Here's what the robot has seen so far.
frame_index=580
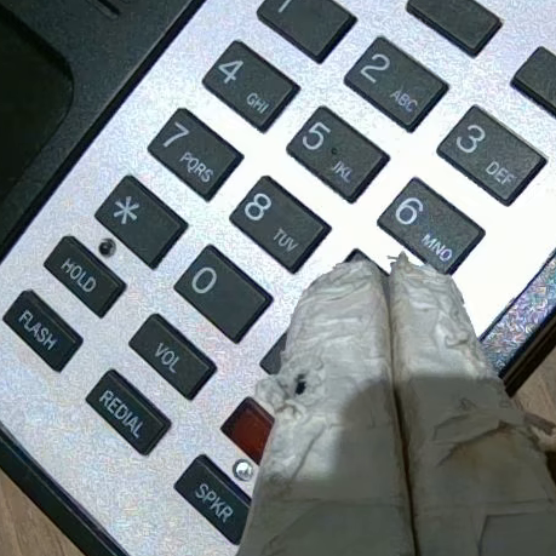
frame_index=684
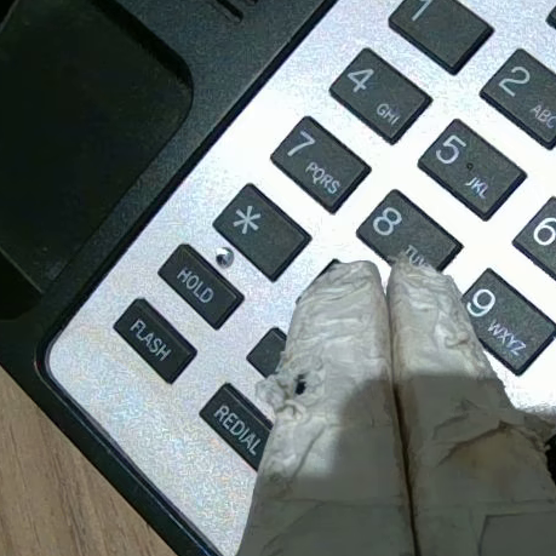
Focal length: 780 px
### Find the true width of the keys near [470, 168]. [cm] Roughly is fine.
1 cm.

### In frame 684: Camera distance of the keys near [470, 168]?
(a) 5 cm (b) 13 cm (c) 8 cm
(b)

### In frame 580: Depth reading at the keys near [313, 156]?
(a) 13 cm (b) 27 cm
(a)

